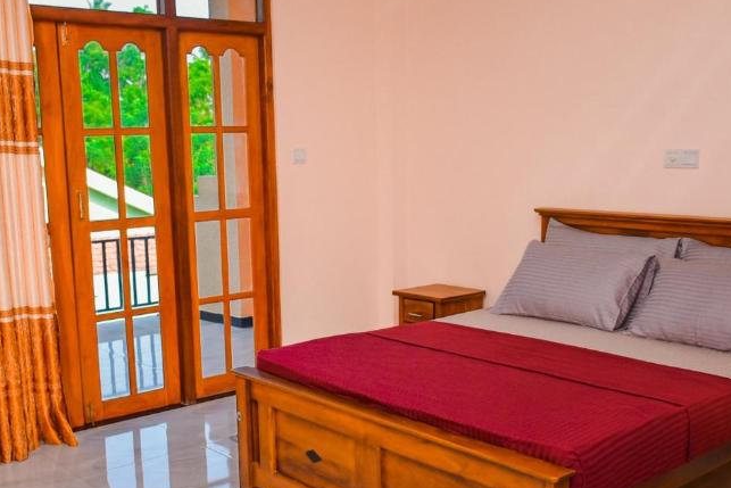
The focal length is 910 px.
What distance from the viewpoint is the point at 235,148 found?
476 cm

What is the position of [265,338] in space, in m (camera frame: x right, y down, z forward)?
(-0.55, 0.52, 4.95)

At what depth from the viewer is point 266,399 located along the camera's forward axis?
3270 mm

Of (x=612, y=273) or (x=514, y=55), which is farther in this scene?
(x=514, y=55)

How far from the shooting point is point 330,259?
5181mm

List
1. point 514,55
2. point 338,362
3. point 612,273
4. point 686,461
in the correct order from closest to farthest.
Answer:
point 686,461 < point 338,362 < point 612,273 < point 514,55

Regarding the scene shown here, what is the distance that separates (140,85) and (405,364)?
2.02 metres

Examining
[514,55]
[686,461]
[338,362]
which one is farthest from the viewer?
[514,55]

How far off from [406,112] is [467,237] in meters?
0.84

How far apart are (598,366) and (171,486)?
5.62ft

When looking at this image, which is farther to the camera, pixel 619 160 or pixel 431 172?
pixel 431 172

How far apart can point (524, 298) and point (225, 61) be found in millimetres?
1942

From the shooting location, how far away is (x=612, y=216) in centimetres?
427

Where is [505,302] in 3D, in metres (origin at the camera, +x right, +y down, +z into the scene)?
(0.65, 0.27, 4.20)

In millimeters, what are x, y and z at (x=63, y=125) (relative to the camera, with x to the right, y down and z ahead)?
(-1362, -531, 4089)

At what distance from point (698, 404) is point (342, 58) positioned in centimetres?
303

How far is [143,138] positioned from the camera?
4.39 metres

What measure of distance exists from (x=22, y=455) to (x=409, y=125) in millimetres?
2775

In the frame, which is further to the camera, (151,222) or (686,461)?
(151,222)

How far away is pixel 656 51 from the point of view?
412 cm

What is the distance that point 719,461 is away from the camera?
2.96 metres

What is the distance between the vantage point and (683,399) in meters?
2.81

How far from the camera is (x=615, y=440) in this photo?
8.19 feet
